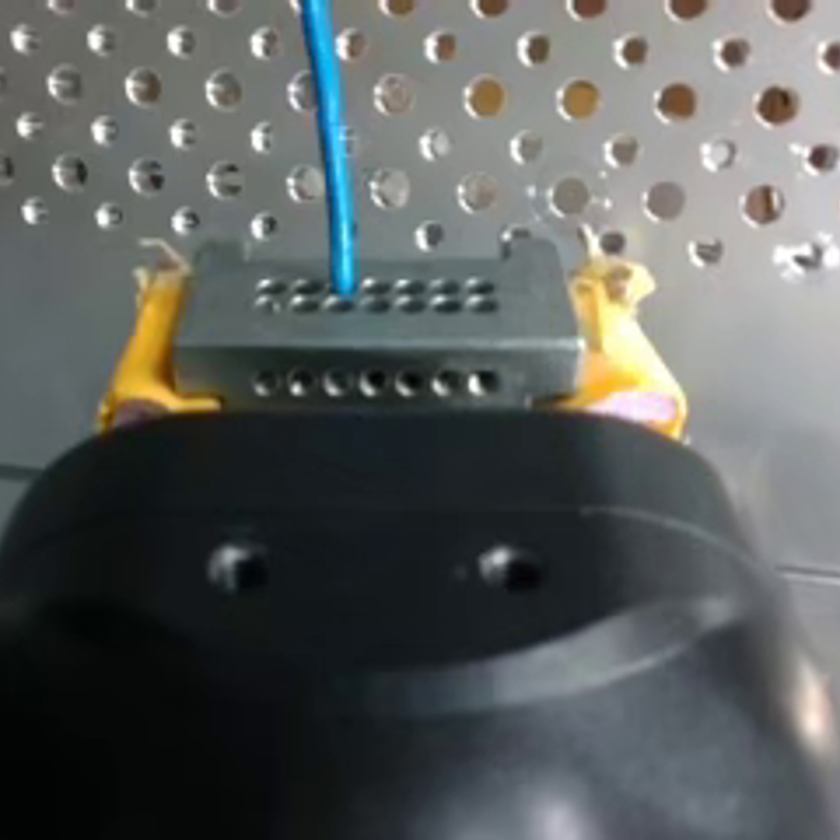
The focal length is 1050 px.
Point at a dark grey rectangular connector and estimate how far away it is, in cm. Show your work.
Location: (456, 330)
Edges: (179, 327), (578, 323)
Size in the image = sqrt((578 - 179)^2 + (327 - 323)^2) = 399 px
Physical size ≈ 4.7 cm
Distance from the camera = focal length * physical size / size in the image = 1050 * 4.7 / 399 = 12.4 cm
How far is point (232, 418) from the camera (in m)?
0.092
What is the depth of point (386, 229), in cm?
24.3
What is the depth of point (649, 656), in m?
0.073
